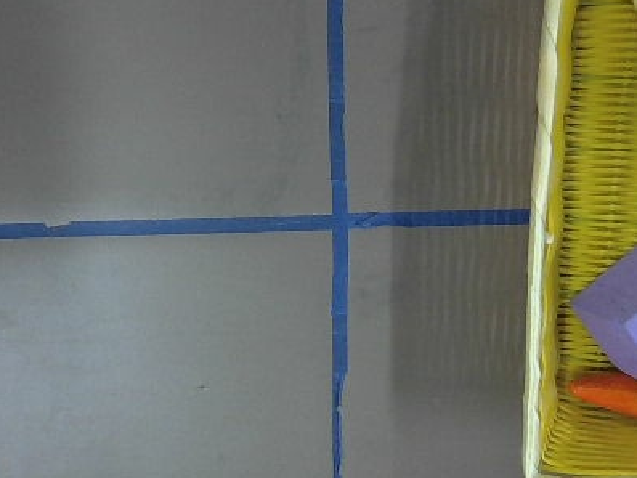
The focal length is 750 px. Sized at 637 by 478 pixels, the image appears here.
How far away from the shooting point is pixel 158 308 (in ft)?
1.59

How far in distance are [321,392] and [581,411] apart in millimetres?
167

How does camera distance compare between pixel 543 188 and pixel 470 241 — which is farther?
pixel 470 241

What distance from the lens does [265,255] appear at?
0.48m

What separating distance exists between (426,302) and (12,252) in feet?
0.89

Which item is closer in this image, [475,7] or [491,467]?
[475,7]

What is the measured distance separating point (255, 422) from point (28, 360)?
15.7 centimetres

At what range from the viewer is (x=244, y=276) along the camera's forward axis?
19.03 inches

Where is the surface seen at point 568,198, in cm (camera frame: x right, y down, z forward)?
(15.7, -2.6, 48.1)

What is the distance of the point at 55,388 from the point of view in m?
0.49

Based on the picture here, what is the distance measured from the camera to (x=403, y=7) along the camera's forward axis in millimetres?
463

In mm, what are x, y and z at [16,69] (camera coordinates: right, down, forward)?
(-187, -105, 455)

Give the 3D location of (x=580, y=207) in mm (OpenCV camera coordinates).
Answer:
(165, -20, 481)

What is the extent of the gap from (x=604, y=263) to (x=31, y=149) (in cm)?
37.0

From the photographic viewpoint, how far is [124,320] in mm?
484

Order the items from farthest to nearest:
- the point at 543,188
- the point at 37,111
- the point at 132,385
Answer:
the point at 132,385
the point at 37,111
the point at 543,188

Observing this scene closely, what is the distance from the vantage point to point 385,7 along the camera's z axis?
1.516 ft

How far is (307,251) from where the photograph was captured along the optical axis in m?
0.48

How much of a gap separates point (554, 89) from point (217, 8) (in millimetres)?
203

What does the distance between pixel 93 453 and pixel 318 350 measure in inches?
6.64

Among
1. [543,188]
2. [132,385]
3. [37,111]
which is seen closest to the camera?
[543,188]

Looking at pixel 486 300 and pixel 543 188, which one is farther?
pixel 486 300

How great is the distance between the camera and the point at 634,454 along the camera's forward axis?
459 mm
